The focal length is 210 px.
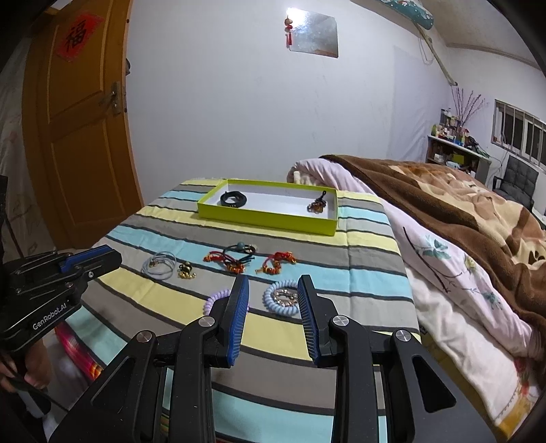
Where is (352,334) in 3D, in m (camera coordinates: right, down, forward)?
(0.031, 0.040, 0.068)

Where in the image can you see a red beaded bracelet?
(277,262)

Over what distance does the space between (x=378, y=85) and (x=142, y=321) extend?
203.2 centimetres

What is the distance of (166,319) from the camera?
217 mm

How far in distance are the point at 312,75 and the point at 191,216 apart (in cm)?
137.6

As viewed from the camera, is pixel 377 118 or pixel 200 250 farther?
pixel 377 118

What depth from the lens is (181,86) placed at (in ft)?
3.353

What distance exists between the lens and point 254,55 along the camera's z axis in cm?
102.4

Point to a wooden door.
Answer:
[78,130]

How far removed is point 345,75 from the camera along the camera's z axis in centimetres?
121.7

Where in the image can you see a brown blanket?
(461, 218)

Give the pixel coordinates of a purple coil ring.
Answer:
(209, 304)

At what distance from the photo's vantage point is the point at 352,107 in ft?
4.514

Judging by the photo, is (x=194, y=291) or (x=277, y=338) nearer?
(x=277, y=338)

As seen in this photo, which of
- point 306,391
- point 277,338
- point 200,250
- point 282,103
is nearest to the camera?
point 306,391

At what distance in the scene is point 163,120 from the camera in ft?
3.636

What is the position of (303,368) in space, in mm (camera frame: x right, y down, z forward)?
(31, 139, 174)

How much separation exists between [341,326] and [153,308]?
0.813 ft

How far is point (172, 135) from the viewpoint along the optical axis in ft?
3.873

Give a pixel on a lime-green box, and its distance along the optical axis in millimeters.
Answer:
[266, 218], 383 millimeters

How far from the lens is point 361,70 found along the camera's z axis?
47.61 inches

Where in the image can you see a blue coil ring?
(282, 298)

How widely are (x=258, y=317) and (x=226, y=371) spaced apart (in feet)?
0.253
